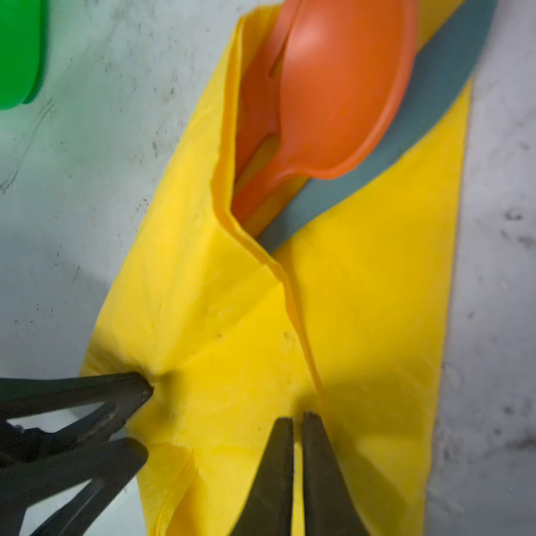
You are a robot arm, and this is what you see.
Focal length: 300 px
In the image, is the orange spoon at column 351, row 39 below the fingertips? no
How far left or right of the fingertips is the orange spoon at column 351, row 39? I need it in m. right: 0.015 meters
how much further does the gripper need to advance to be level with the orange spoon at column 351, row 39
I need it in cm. roughly 2.4 centimeters
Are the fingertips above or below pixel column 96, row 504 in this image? above
